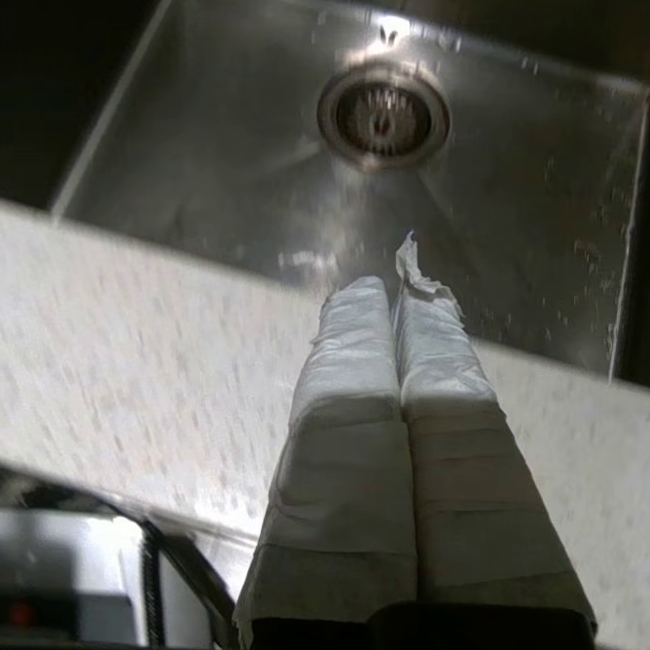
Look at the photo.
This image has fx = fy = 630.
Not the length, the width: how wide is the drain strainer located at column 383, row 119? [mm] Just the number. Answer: 118
